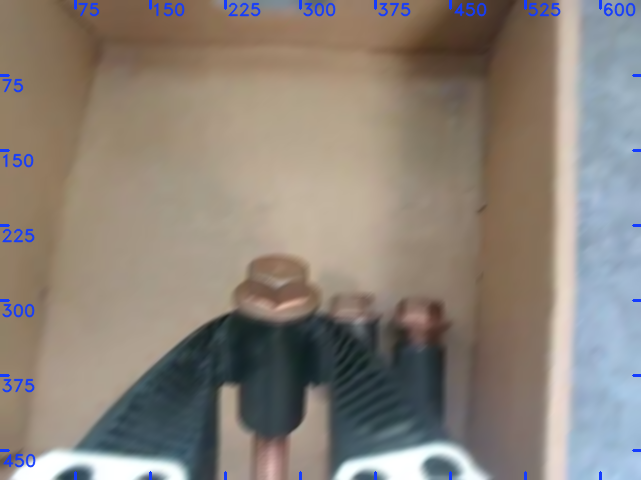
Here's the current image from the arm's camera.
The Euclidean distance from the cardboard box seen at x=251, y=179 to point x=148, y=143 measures 53 millimetres.
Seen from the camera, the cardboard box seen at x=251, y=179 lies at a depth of 205 millimetres.
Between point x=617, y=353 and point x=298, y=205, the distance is 139 millimetres.
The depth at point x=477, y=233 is 189 millimetres.
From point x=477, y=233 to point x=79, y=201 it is 181 millimetres.
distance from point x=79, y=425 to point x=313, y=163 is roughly 157 millimetres
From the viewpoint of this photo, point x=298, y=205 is 201 millimetres away.
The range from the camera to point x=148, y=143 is 214 millimetres.
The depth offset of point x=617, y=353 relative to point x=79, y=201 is -42 millimetres.
